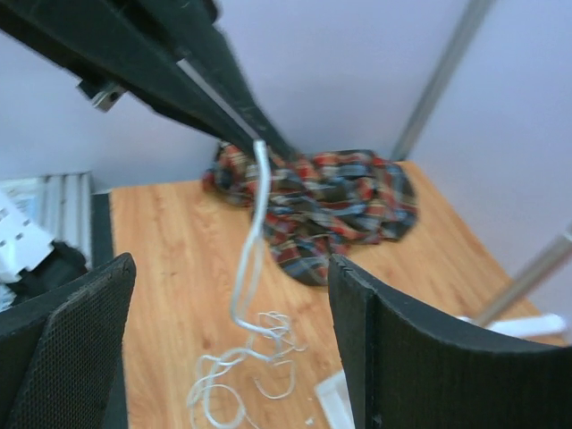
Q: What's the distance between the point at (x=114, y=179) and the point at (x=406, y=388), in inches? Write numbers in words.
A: thirty-one inches
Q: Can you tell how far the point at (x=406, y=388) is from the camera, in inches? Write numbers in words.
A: three inches
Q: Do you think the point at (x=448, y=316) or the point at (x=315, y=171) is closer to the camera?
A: the point at (x=448, y=316)
